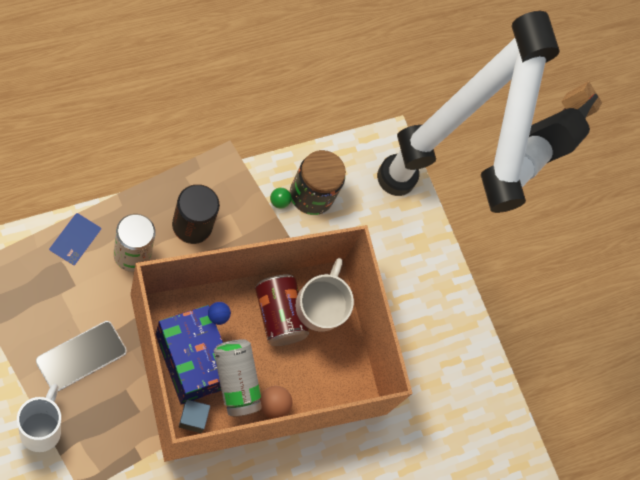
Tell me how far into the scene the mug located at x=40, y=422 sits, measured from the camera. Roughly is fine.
The camera sees the mug located at x=40, y=422 at a depth of 2.0m.
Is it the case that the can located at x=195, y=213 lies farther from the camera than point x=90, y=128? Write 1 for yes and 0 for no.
0
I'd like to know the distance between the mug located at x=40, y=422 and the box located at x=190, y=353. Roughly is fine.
distance from the mug located at x=40, y=422 to the box located at x=190, y=353 is roughly 0.3m
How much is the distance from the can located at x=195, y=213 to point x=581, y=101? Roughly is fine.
distance from the can located at x=195, y=213 to point x=581, y=101 is roughly 0.7m
